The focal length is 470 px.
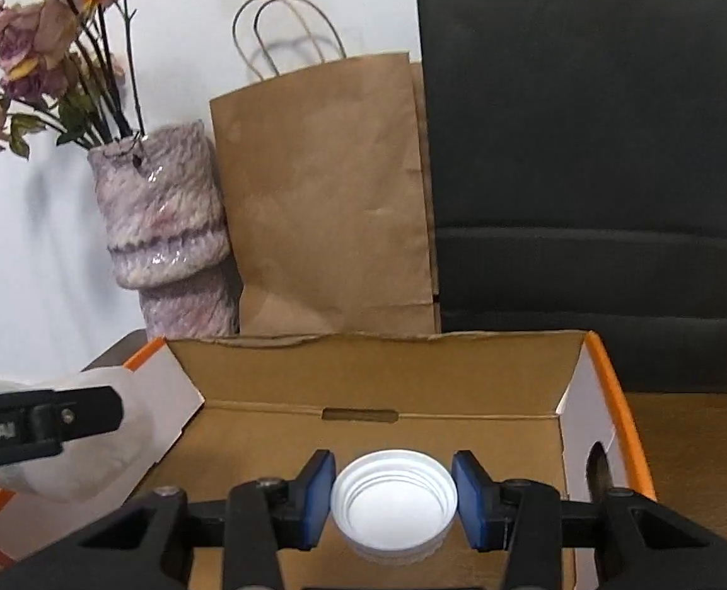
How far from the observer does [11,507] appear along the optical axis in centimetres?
19.5

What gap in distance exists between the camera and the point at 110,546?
6.8 centimetres

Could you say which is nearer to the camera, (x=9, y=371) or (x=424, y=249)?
(x=424, y=249)

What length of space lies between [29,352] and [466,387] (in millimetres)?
895

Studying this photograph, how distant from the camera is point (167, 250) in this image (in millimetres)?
415

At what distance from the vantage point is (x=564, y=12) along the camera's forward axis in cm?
24.9

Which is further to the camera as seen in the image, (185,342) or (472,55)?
(185,342)

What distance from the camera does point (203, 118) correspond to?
474 millimetres

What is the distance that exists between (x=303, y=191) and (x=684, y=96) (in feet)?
1.03

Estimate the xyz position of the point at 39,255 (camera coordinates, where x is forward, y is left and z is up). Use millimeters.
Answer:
(657, 550, 84)

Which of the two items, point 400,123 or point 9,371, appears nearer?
point 400,123

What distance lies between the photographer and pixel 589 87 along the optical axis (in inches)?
10.30

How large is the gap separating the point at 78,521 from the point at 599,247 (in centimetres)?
39.3

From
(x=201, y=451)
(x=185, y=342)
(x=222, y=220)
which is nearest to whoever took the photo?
(x=201, y=451)

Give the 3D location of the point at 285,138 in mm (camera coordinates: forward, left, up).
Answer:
(400, 70, 140)

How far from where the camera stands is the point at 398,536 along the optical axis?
11.1cm

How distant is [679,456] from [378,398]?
0.22 meters

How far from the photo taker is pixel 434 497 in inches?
4.82

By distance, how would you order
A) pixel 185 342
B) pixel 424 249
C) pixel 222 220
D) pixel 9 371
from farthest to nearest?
pixel 9 371, pixel 222 220, pixel 424 249, pixel 185 342

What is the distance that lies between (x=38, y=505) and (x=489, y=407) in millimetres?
310

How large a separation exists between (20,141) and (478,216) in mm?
444

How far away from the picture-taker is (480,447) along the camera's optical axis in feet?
0.96

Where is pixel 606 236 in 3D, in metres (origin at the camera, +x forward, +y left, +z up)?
(0.292, -0.167, 0.044)
